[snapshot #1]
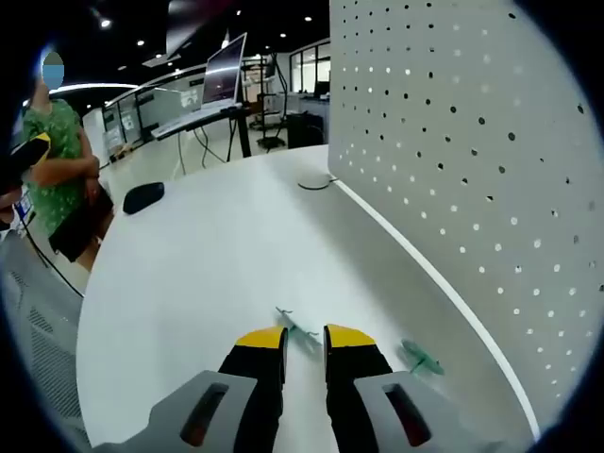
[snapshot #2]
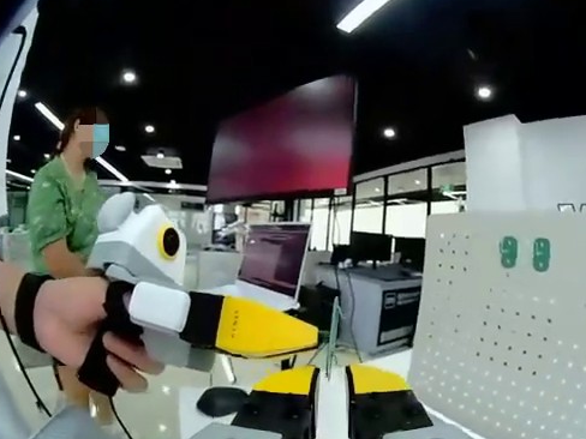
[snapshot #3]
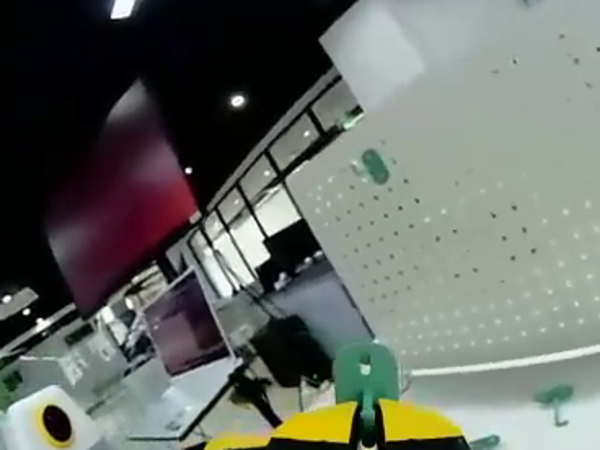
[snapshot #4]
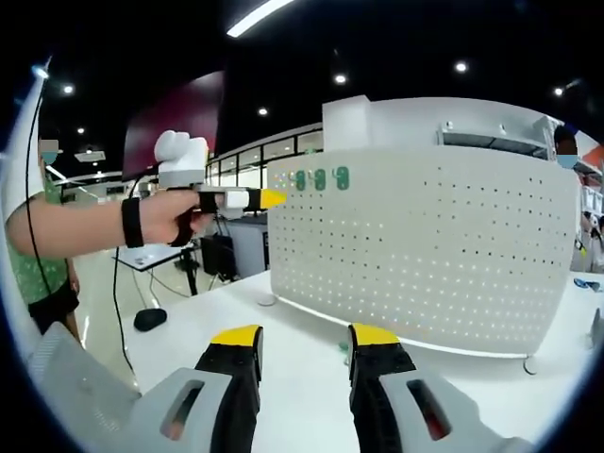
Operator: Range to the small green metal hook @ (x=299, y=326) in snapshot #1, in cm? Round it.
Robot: Approximately 14 cm.
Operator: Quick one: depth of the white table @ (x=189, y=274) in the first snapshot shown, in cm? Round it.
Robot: The depth is 18 cm.
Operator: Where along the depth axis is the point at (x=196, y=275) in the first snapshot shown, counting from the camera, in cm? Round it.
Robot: About 18 cm from the camera.
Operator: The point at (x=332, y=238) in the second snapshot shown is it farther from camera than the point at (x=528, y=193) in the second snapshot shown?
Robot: Yep
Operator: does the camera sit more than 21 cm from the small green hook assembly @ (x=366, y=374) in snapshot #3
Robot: Nope
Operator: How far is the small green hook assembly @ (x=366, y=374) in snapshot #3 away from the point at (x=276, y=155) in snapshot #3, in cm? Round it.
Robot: It comes to 484 cm.
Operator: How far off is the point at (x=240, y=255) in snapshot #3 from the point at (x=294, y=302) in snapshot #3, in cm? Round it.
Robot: Approximately 330 cm.
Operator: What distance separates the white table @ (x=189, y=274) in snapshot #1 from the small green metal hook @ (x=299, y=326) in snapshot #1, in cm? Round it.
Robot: Close to 12 cm.
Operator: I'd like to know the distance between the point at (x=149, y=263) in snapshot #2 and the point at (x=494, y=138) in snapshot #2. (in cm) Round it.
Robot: 303 cm
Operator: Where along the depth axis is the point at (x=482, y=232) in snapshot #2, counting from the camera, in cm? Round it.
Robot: Estimated at 30 cm.
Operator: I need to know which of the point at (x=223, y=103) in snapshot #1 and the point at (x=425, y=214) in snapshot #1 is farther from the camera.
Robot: I'd go with the point at (x=223, y=103) in snapshot #1.
